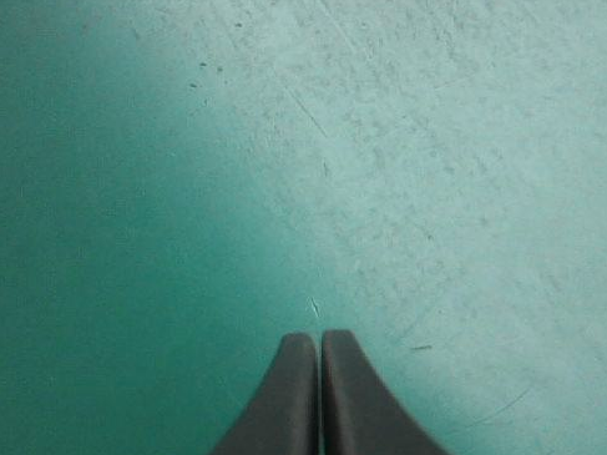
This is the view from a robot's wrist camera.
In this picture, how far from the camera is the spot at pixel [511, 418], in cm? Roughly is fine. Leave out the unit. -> 26
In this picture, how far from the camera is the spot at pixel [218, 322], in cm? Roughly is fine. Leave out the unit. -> 29
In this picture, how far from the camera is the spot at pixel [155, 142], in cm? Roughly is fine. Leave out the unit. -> 32
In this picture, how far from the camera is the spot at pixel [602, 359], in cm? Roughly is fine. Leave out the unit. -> 26
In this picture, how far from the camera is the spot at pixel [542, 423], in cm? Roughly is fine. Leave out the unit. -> 26
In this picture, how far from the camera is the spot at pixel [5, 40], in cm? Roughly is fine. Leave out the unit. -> 36
